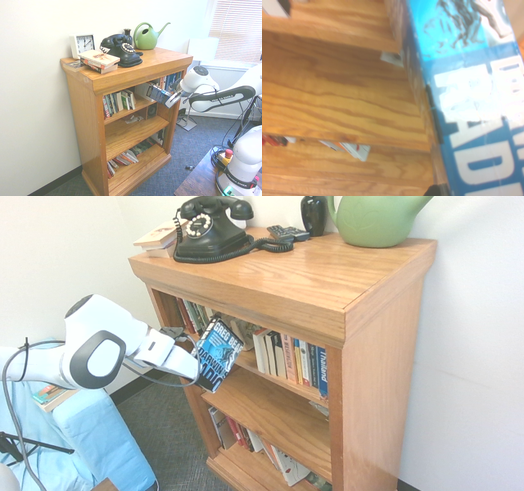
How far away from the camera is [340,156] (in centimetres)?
79.7

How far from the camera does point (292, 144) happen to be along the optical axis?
784mm

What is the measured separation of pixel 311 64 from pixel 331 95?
7.6 centimetres

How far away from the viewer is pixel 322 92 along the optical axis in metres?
0.489

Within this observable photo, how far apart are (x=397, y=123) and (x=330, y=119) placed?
130mm

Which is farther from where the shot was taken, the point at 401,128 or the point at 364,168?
the point at 364,168

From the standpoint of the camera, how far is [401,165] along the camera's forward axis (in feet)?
2.701

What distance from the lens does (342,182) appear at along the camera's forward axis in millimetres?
769

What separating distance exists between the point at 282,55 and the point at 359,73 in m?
0.156

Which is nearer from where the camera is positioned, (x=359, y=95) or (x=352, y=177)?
(x=359, y=95)

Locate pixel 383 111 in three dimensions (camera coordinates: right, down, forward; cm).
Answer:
(-2.0, 2.5, 49.3)

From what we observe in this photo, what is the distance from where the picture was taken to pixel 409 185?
2.639 feet

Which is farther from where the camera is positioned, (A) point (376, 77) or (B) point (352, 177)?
(B) point (352, 177)

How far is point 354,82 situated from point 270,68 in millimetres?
163

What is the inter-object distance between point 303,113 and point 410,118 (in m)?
0.206

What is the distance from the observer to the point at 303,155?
2.554 ft

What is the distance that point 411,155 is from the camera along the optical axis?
84.3cm

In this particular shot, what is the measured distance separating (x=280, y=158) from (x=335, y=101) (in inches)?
15.79

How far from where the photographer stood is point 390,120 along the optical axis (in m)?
0.489

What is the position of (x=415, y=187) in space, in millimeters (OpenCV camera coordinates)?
(73, 286, 806)

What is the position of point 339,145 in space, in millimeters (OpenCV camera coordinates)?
(-167, 148, 781)
